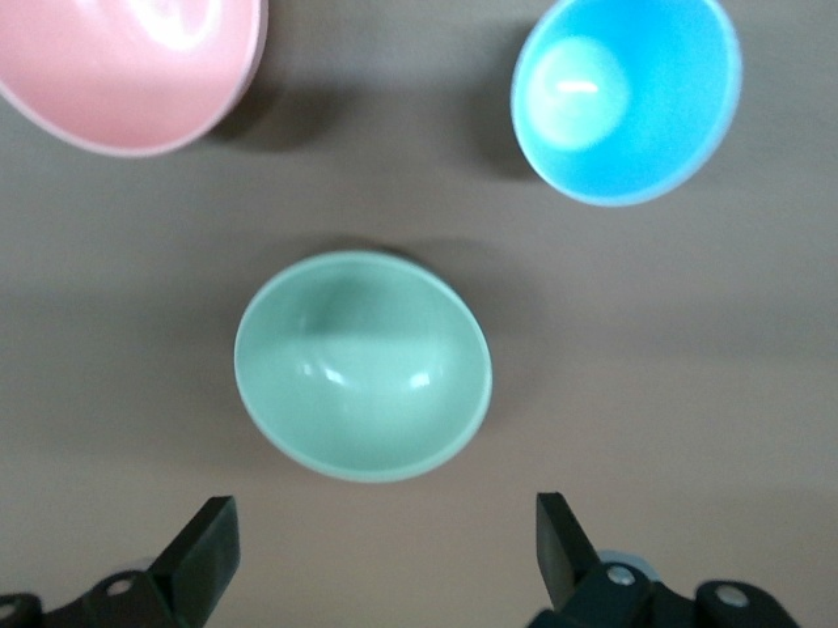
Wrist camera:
### Quick one: fingertip distance to the green bowl at (364, 363), in cm? A rough figure will do.
16

### to reach the blue bowl at (626, 88) the gripper should move how much each direction in its frame
[cm] A rough figure will do.
11 right, 16 up, 10 forward

